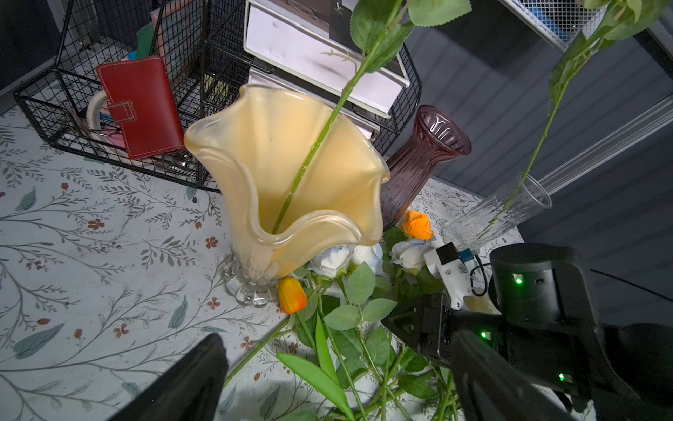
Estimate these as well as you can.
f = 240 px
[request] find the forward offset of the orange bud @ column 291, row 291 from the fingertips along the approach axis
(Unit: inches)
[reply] 6.5
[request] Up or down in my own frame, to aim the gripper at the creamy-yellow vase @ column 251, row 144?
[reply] up
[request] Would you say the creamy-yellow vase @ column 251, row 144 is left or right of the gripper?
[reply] left
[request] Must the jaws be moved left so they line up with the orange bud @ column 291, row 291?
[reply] yes
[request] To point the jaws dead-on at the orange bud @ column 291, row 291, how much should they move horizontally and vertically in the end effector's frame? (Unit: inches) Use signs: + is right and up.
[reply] -2.3, -5.4
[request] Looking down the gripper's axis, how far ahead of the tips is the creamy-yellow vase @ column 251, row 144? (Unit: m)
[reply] 0.137
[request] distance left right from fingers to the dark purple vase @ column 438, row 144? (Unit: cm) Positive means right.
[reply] 13.9
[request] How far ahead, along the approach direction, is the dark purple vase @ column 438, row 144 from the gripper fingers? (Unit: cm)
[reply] 26.2
